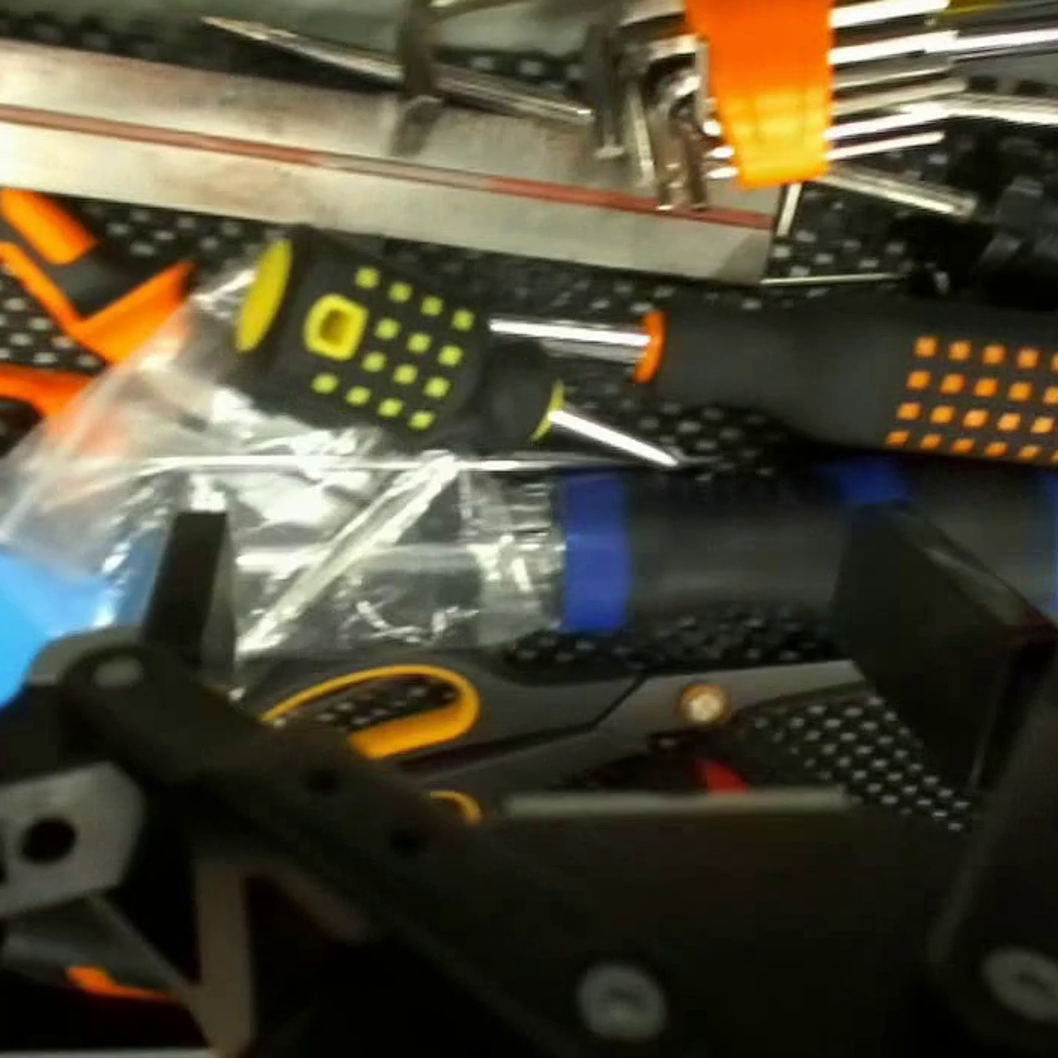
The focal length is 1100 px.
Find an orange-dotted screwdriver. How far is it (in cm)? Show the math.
Location: (822, 372)
Endpoints: (836, 443), (851, 299)
Apparent size = √((851 - 836)² + (443 - 299)²) = 145 px
Real size ≈ 3.4 cm
Distance from the camera = focal length · real size / apparent size = 1100 · 3.4 / 145 = 25.8 cm
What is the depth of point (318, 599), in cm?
27.9
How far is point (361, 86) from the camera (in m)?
0.23
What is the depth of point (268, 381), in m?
0.24
